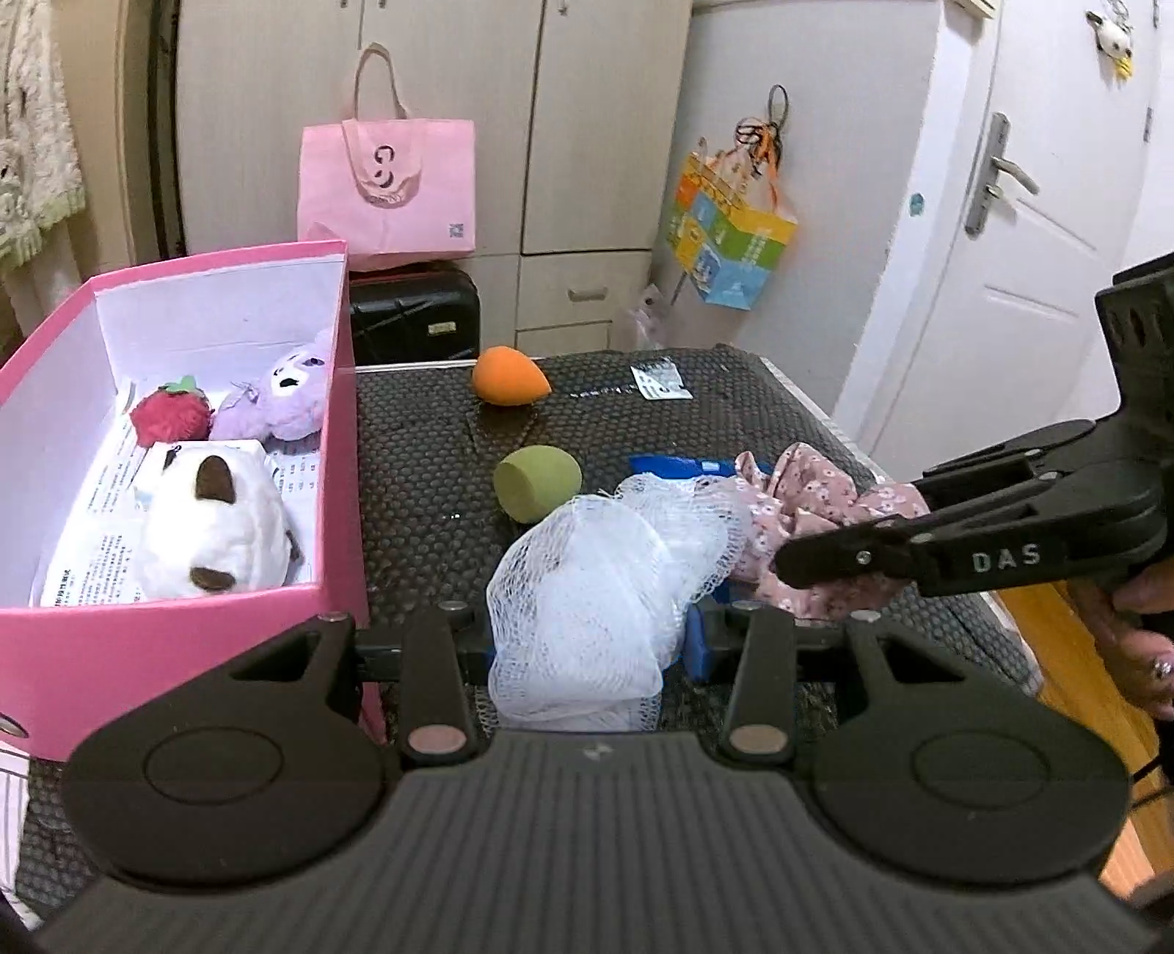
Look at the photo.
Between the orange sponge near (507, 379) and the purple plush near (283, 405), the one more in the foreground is the purple plush.
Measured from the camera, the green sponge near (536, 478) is 27.0 cm away.
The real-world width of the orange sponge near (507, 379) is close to 5.1 cm.
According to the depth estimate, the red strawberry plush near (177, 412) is 25.8 cm from the camera.
